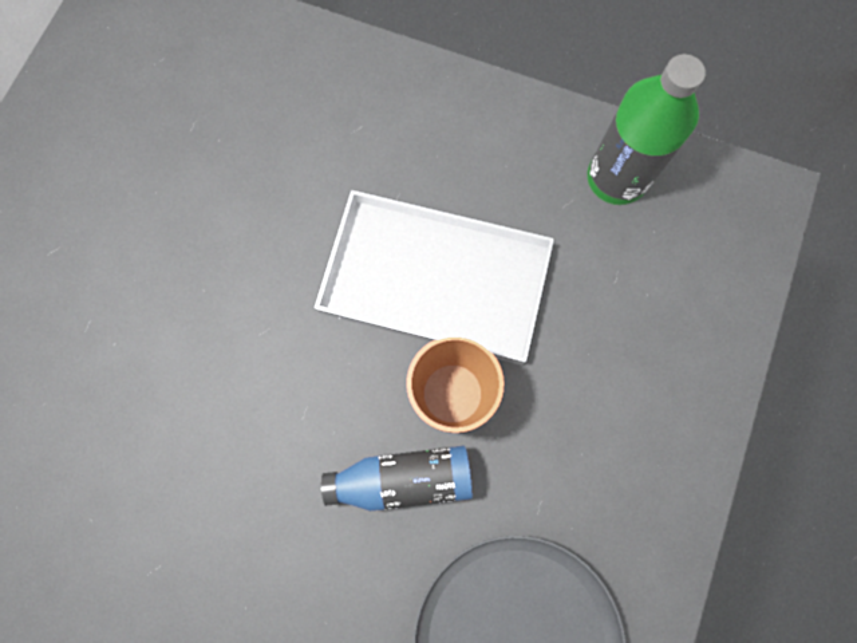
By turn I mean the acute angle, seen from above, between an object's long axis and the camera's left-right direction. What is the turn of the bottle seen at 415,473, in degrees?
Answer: 7
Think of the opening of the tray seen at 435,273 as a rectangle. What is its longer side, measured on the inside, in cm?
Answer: 21.0
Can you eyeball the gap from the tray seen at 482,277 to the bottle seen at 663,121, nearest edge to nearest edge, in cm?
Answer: 7.9
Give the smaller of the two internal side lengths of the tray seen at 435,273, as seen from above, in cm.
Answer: 12.6
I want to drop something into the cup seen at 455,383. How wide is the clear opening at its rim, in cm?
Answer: 7.6
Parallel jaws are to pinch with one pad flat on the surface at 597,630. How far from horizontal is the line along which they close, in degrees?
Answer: 88
